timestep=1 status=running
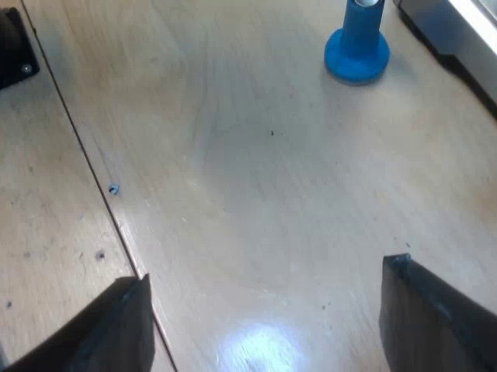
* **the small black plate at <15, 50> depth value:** 40.7 cm
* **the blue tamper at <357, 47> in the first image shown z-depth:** 35.5 cm
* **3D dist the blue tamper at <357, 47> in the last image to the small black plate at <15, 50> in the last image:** 28.5 cm
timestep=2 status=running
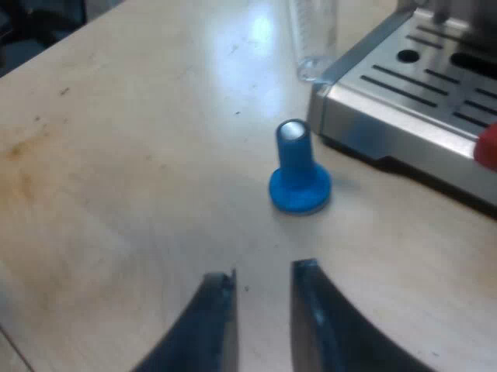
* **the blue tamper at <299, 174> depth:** 35.5 cm
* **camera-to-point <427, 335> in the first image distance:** 9.2 cm
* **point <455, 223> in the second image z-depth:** 34.7 cm
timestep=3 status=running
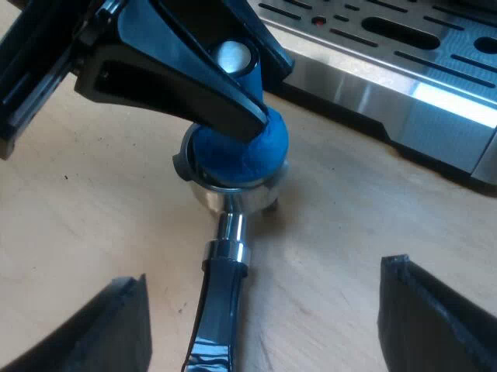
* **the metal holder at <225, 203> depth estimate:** 25.8 cm
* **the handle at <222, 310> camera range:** 24.2 cm
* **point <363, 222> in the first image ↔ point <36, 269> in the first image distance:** 23.7 cm
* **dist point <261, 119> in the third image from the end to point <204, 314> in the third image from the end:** 15.6 cm
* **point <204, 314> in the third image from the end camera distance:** 32.3 cm
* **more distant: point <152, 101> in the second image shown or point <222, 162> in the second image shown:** point <152, 101> in the second image shown
